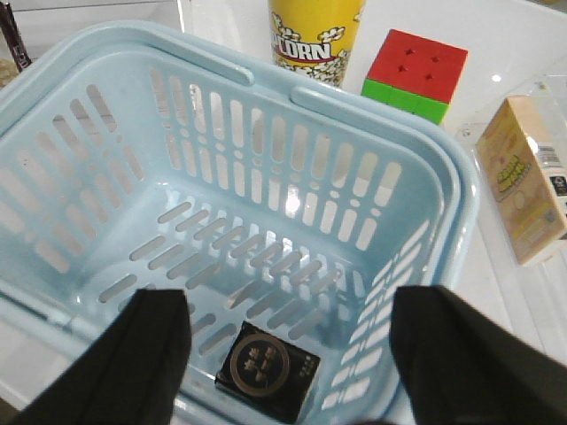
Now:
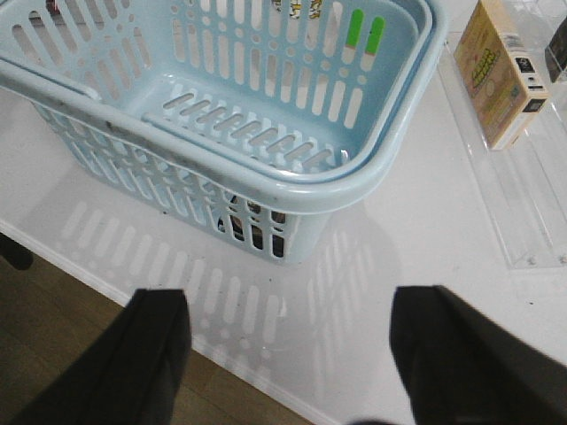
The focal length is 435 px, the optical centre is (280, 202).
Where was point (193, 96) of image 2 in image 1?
[190, 205]
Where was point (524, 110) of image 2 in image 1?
[559, 238]
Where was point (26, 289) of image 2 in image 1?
hidden
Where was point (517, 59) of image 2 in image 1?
[552, 178]
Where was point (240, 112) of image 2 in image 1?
[241, 223]
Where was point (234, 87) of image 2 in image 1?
[234, 197]
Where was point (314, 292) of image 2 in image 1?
out of view
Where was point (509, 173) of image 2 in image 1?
[543, 295]
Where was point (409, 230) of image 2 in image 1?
hidden
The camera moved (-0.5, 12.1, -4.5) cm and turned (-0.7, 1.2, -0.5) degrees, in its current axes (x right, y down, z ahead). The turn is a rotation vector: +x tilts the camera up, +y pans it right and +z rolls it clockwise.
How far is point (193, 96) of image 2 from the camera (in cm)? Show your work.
In image 1: (190, 205)
Lens distortion: small
Without the rotation = (190, 205) rotated by (0.7, -1.2, 0.5) degrees = (180, 199)
Disparity in y = 199 − 96 = 103 px
Pixels from centre = 199 − 202 = -3 px
Depth = (focal length × move down − pixels from centre × move ahead) / disparity = (435 × 12.1 − (-3) × (-4.5)) / 103 = (5263.5 − 13.5) / 103 = 5250 / 103 = 51.0 cm
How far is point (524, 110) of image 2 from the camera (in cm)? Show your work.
In image 1: (559, 238)
Lens distortion: small
Without the rotation = (559, 238) rotated by (0.7, -1.2, 0.5) degrees = (546, 235)
Disparity in y = 235 − 110 = 125 px
Pixels from centre = 235 − 202 = 33 px
Depth = (focal length × move down − pixels from centre × move ahead) / disparity = (435 × 12.1 − 33 × (-4.5)) / 125 = (5263.5 − (-148.5)) / 125 = 5412 / 125 = 43.3 cm
